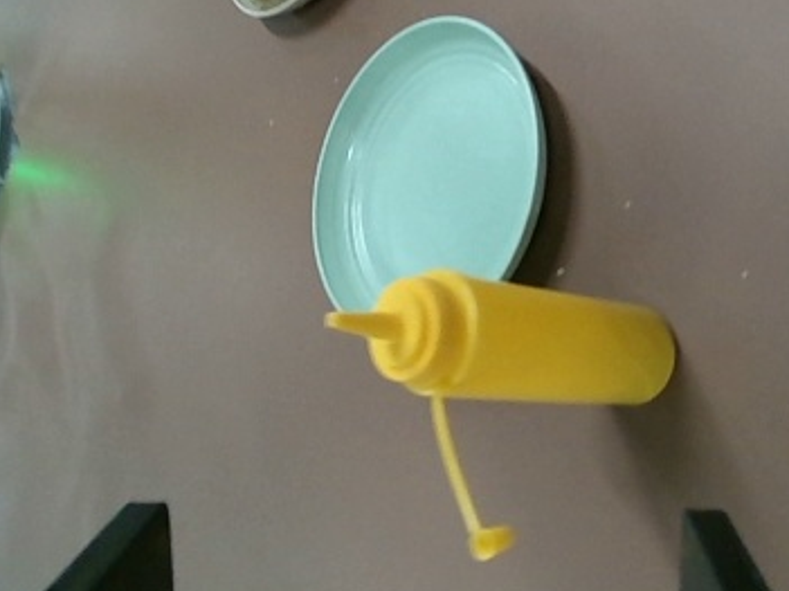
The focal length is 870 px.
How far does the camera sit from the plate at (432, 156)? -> 538mm
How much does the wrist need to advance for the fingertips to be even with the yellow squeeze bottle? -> 143mm
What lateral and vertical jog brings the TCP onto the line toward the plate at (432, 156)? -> left by 22mm, up by 49mm
